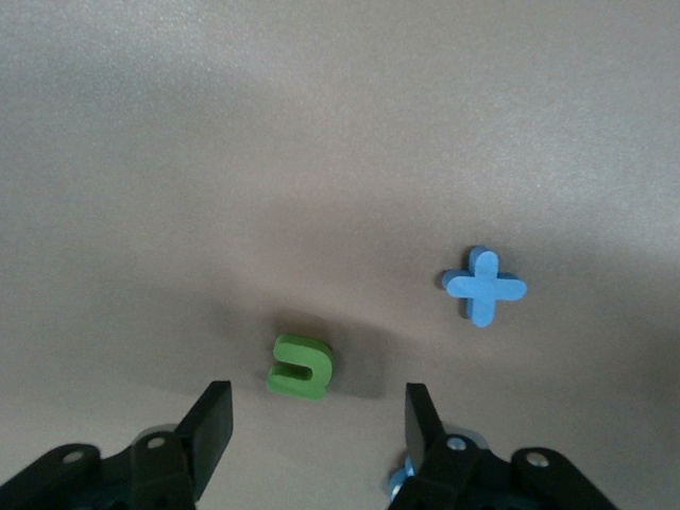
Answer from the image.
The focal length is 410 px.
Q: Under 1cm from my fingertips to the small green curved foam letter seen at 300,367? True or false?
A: false
